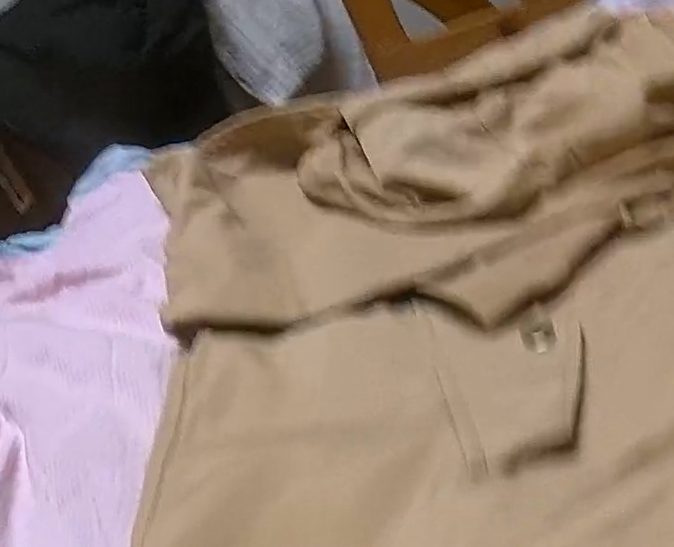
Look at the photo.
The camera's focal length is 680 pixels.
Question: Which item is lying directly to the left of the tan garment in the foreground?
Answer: A light pink cloth is lying directly to the left of the tan garment.

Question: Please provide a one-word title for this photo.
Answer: Clothing

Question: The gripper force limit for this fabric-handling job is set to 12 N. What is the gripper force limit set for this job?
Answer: The gripper force limit is set to 12 N.

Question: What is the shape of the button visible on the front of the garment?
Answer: The button appears to be round.

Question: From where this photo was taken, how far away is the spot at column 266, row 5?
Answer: 100.9 cm.

